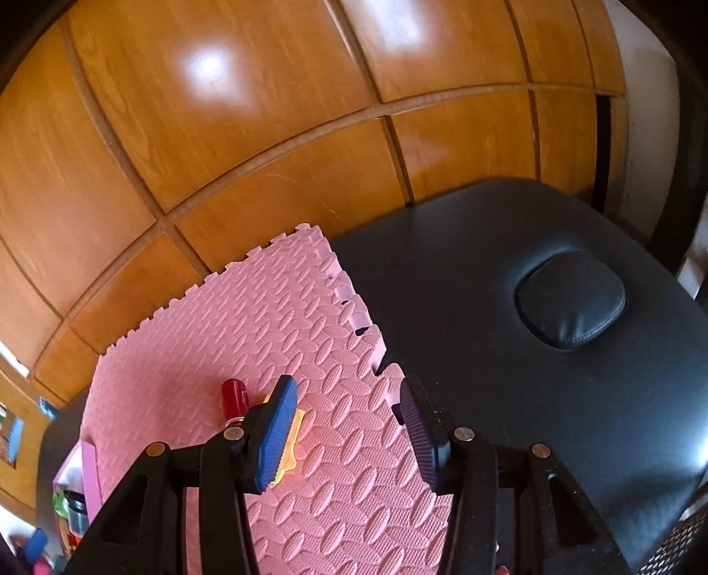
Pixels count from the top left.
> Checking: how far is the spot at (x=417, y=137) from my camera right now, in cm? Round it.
Approximately 39 centimetres.
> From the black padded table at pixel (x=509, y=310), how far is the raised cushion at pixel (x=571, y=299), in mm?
77 millimetres or so.
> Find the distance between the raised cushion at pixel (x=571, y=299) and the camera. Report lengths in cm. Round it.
22 centimetres, roughly.
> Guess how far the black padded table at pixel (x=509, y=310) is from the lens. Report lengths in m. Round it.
It's 0.24 metres away.
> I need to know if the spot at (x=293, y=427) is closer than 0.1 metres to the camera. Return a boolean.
false
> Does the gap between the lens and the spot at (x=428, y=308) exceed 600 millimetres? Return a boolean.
false
